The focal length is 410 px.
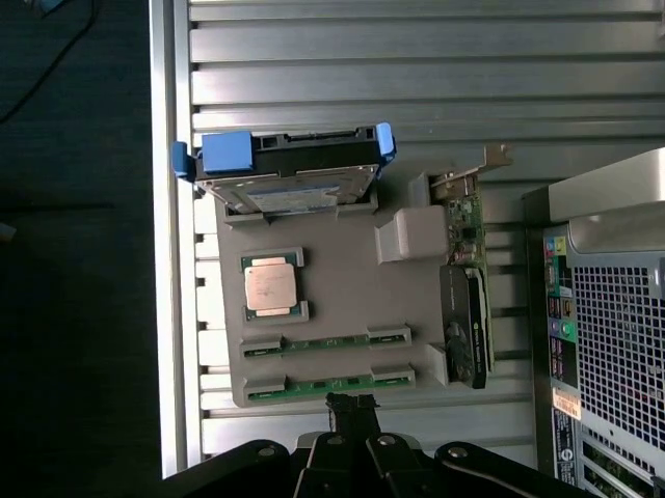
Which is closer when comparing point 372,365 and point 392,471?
point 392,471

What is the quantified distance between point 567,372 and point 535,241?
11.4 centimetres

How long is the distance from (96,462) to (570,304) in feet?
4.486

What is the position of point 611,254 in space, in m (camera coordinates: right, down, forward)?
(0.192, 0.001, 0.279)

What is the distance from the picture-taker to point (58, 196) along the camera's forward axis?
123.3cm

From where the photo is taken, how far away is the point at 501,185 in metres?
0.383

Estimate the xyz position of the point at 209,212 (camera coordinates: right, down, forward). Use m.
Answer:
(-0.112, -0.038, 0.374)

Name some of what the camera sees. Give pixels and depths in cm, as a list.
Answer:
- grey holder (343, 279): 36.6 cm
- desk (416, 62): 38.6 cm

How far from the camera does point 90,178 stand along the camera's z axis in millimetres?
1235

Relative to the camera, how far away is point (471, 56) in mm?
387

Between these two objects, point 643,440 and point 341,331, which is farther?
point 341,331

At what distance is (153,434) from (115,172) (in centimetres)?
79.2

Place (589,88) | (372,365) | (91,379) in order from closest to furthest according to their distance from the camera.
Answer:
(372,365) → (589,88) → (91,379)

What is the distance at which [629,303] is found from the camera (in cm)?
26.4

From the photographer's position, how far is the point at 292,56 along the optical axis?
0.383 m

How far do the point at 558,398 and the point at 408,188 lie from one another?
0.224 m

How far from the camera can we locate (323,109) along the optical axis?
1.255 feet

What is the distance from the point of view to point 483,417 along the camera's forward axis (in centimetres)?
37.2
